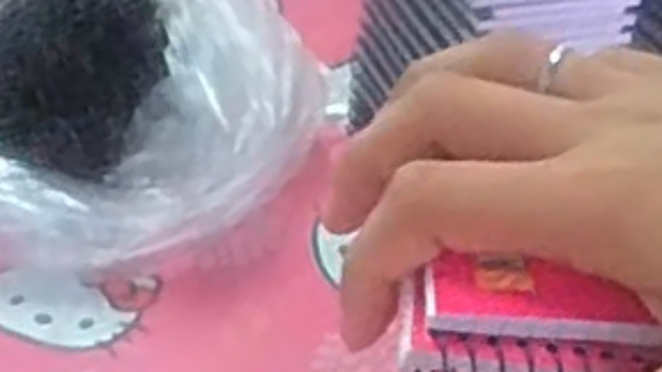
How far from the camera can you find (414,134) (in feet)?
1.03

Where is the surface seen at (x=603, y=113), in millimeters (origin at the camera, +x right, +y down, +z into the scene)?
(63, -17, 297)

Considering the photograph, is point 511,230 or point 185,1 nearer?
point 511,230

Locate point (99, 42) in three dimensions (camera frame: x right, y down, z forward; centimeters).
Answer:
(-13.3, -8.3, 74.1)

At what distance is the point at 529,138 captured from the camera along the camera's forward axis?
0.978 ft

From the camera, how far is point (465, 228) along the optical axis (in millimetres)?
285

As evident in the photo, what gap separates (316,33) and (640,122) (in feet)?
2.25

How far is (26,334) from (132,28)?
0.620 feet

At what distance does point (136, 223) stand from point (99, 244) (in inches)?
0.86

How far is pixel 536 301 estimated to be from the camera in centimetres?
28.5

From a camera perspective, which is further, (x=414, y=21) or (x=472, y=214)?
(x=414, y=21)

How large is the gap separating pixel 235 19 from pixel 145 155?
93 millimetres

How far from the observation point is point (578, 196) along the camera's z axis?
27.7cm

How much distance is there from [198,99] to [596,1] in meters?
0.21

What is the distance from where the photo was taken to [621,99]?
0.986 feet

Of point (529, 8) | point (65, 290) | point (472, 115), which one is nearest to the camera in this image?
point (472, 115)

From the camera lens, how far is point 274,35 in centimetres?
74.1

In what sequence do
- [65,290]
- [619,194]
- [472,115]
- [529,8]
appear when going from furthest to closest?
[65,290], [529,8], [472,115], [619,194]

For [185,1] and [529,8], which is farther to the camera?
[185,1]

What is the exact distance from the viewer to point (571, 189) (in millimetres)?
278

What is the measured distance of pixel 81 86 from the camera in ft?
2.41

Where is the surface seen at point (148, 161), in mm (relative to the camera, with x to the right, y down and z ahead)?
(-102, -14, 717)

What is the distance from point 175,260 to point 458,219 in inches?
17.39
